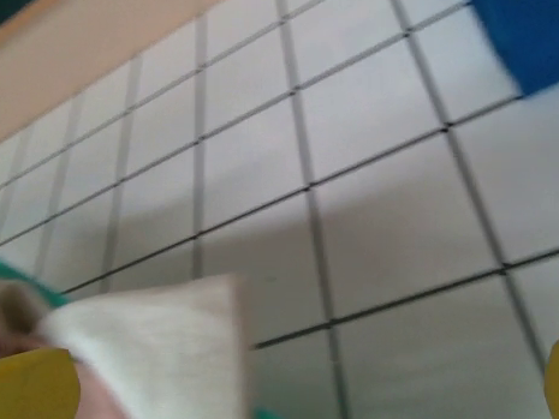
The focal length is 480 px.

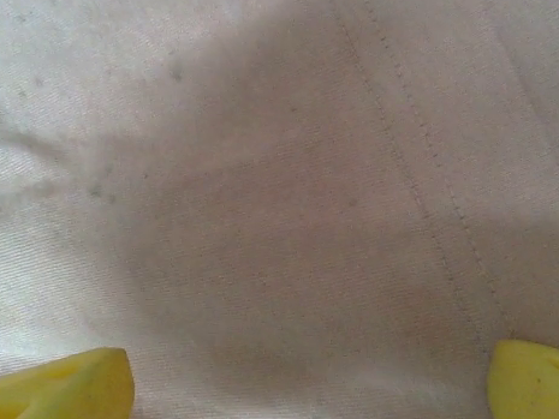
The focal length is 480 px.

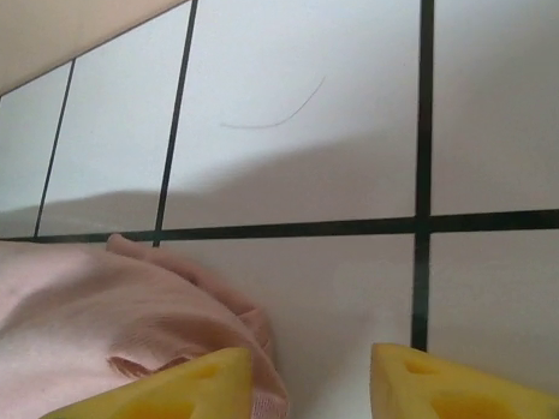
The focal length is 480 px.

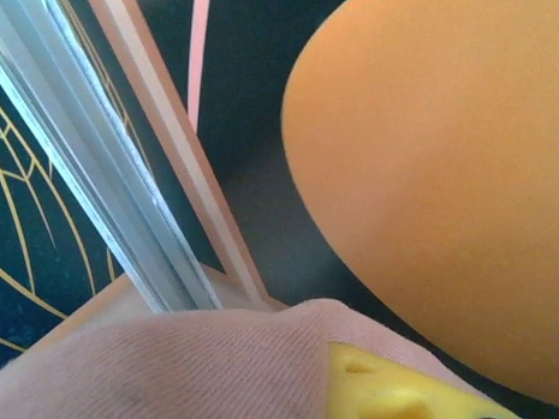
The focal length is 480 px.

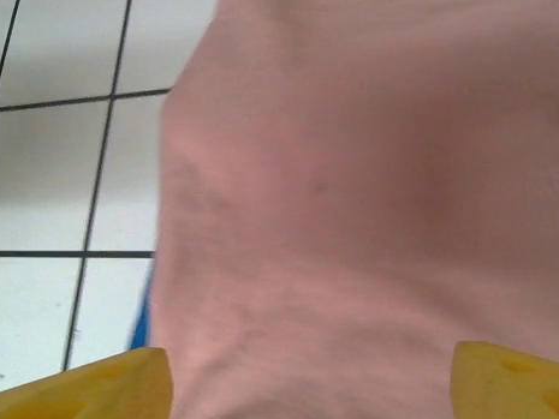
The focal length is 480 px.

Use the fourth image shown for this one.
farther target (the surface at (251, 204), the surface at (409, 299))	surface at (251, 204)
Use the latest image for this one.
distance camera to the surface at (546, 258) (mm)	196
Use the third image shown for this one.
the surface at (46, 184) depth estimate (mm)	242
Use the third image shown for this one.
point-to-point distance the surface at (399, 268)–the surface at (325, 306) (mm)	22
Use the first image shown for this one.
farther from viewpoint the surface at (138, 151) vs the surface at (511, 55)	surface at (138, 151)
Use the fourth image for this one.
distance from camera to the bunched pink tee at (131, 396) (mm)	61
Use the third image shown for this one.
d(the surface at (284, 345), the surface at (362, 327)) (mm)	24
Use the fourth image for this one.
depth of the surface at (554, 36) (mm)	107
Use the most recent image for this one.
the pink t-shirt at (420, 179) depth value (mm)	223
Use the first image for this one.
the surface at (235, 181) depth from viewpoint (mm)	377
